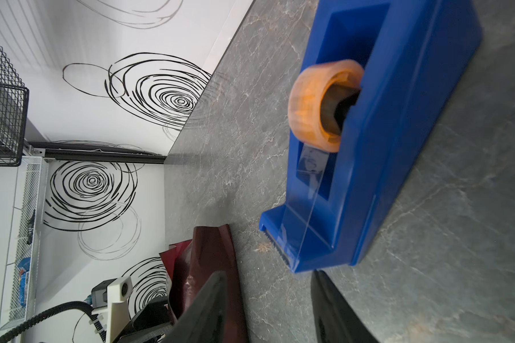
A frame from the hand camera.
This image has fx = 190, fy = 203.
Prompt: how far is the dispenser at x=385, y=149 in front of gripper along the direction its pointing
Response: Close to 3.0 centimetres.

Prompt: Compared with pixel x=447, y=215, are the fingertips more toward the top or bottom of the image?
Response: The fingertips are nearer the bottom of the image than pixel x=447, y=215.

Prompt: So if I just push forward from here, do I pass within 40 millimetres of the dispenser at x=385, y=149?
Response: no

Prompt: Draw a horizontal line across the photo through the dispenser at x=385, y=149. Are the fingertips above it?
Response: No.

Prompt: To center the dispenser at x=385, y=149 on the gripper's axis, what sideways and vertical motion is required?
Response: The gripper should go 5.9 centimetres right and 5.3 centimetres up.

